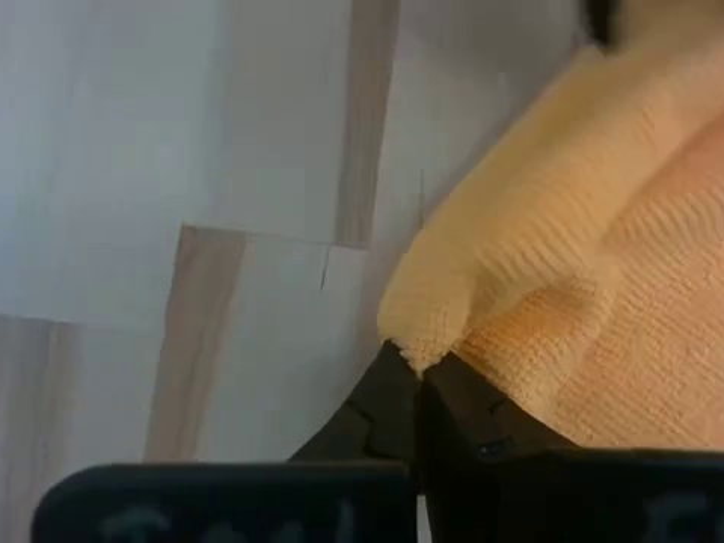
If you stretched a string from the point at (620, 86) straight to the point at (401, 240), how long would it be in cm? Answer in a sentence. The point at (401, 240) lies at a distance from the point at (620, 86) of about 5.4 cm.
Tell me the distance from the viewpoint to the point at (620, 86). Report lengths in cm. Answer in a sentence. From the viewpoint of this photo, the point at (620, 86) is 10.0 cm away.
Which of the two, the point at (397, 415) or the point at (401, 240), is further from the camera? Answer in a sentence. Between the point at (401, 240) and the point at (397, 415), the one that lies farther from the camera is the point at (401, 240).
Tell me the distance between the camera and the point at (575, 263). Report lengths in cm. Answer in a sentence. Measured from the camera, the point at (575, 263) is 9.4 cm away.
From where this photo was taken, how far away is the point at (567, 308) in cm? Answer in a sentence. From the lens, the point at (567, 308) is about 9.7 cm away.
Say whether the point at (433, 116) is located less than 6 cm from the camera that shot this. No.
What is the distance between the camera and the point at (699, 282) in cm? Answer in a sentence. The point at (699, 282) has a depth from the camera of 10.2 cm.
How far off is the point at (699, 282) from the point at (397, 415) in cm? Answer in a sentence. Going straight from the point at (397, 415) to the point at (699, 282) covers 7.5 cm.
